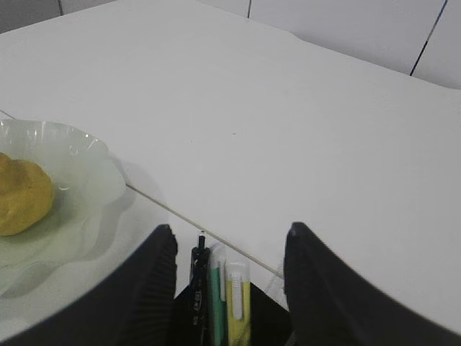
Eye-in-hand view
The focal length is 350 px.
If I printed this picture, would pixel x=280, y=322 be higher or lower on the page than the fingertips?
lower

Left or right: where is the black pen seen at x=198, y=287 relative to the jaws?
left

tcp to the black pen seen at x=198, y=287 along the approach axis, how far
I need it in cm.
6.2

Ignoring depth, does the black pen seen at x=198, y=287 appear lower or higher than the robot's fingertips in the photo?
lower

